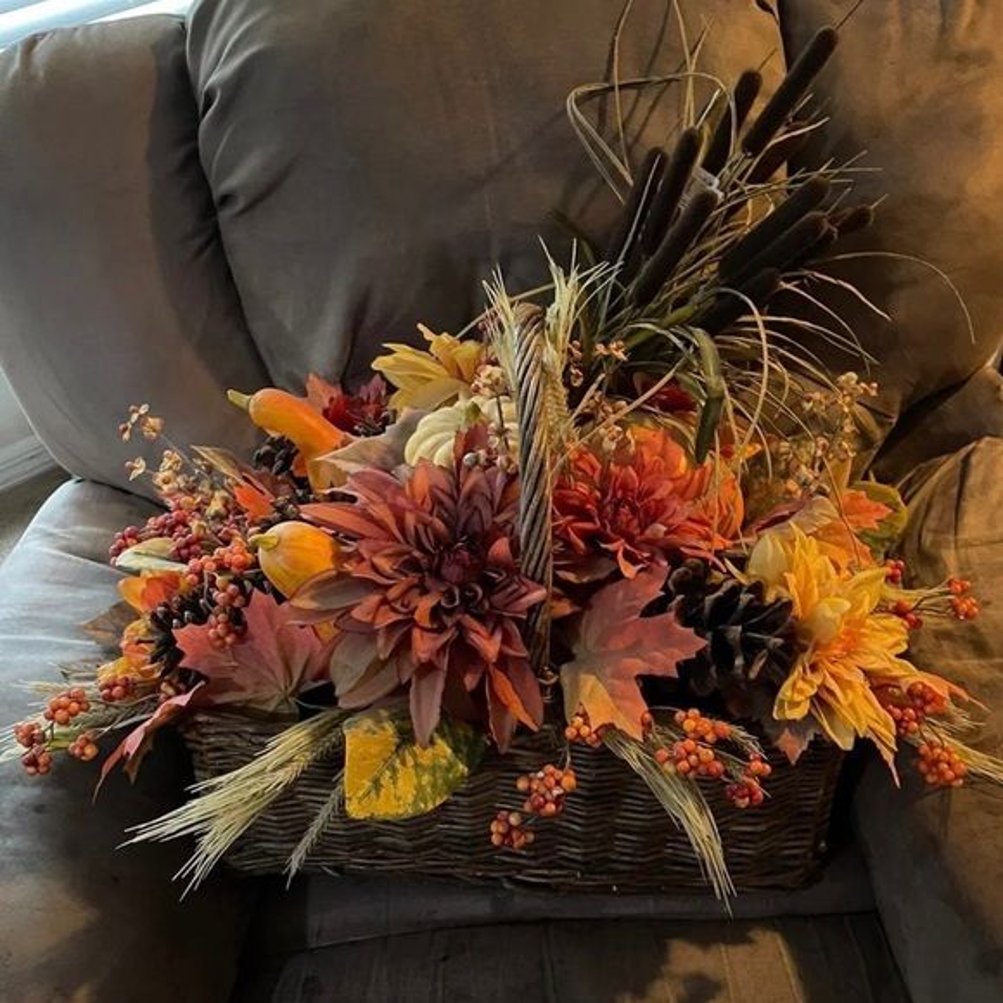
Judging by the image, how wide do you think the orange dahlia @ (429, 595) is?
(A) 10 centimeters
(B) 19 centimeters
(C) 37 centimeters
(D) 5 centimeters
(B)
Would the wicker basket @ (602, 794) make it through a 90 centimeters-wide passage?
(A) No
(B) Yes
(B)
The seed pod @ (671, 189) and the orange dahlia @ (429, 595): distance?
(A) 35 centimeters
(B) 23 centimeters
(A)
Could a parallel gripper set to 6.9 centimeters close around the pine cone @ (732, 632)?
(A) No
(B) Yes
(A)
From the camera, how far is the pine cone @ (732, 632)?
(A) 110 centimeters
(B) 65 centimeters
(A)
